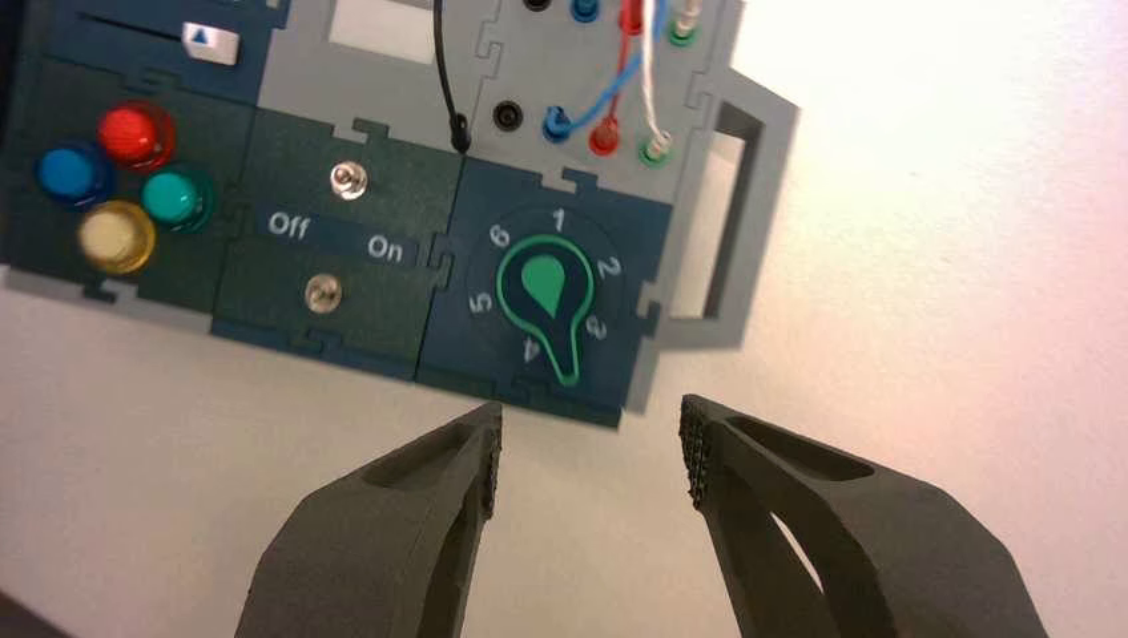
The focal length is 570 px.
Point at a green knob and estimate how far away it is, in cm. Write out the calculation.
Pixel: (547, 295)
Opposite edges: (504, 311), (588, 311)
Apparent size = 588 - 504 = 84 px
Physical size: about 3.6 cm
Distance from the camera = focal length * physical size / apparent size = 570 * 3.6 / 84 = 24.4 cm
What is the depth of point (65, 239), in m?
0.26
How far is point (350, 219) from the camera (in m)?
0.26
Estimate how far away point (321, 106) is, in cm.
26.1
